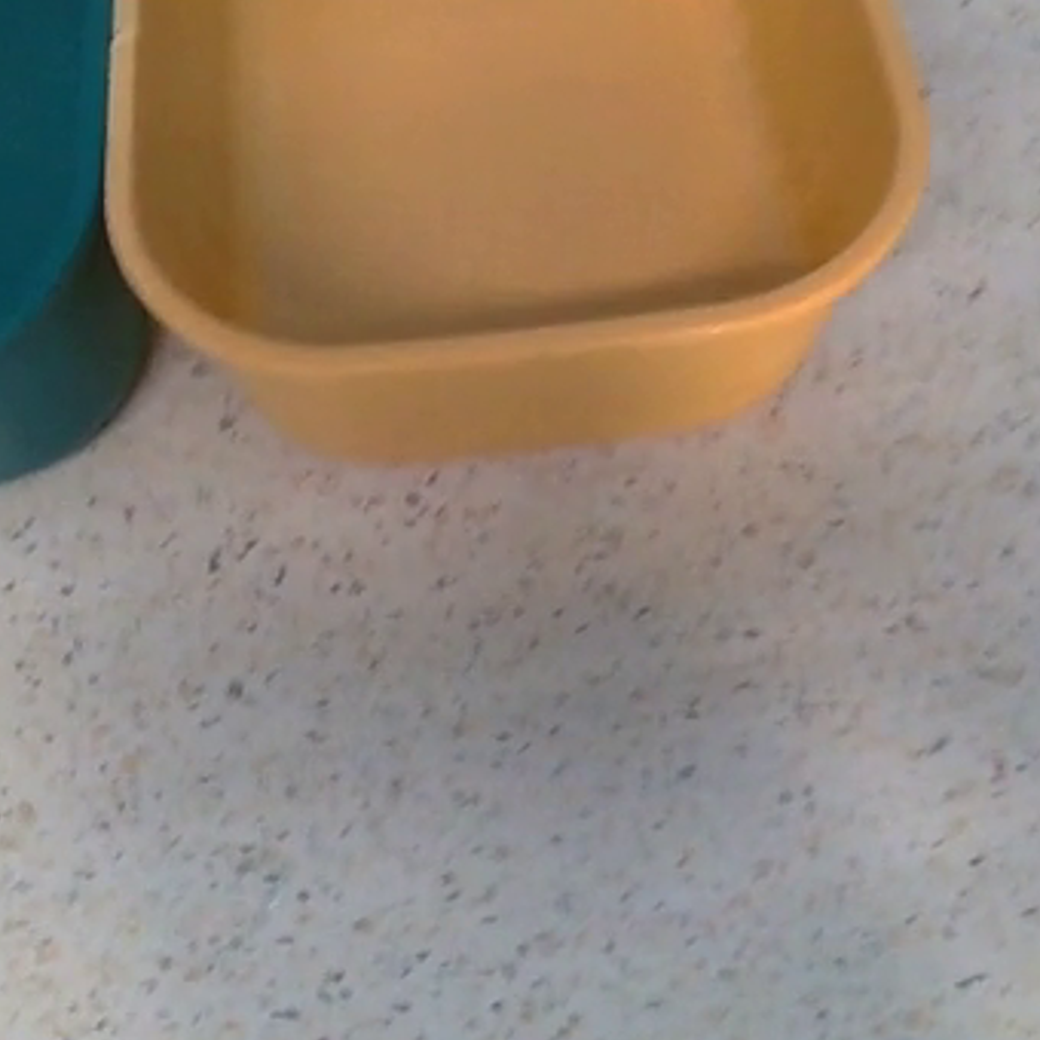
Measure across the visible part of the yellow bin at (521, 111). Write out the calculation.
Real size ≈ 16.3 cm
Edge pixels: (111, 122), (922, 122)
Size in the image = 922 - 111 = 811 px
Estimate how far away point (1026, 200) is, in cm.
30.5
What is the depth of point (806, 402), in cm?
28.5
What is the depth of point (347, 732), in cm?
25.8
